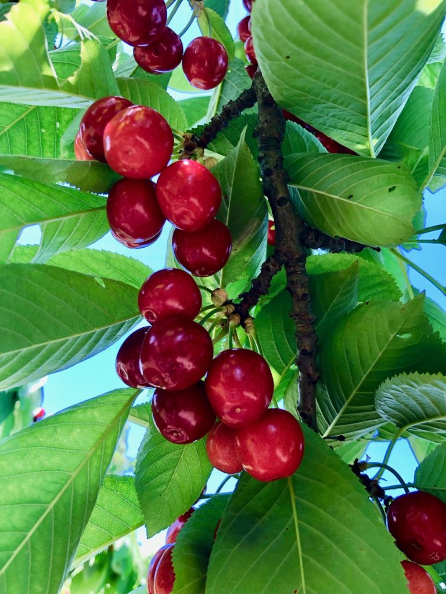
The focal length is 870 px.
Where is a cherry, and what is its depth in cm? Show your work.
Position in the image: (239, 387)
Edge pixels: (239, 348), (240, 427)
Size in the image = √((240 - 239)² + (427 - 348)²) = 79 px
Physical size ≈ 2.4 cm
Depth = focal length × physical size / size in the image = 870 × 2.4 / 79 = 26.4 cm
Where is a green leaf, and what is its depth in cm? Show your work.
Position in the image: (355, 196)
Edge pixels: (290, 176), (414, 216)
Size in the image = √((414 - 290)² + (216 - 176)²) = 130 px
Physical size ≈ 4.4 cm
Depth = focal length × physical size / size in the image = 870 × 4.4 / 130 = 29.4 cm
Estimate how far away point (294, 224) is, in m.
0.314
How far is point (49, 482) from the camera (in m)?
0.294
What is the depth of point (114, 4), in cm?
33.9
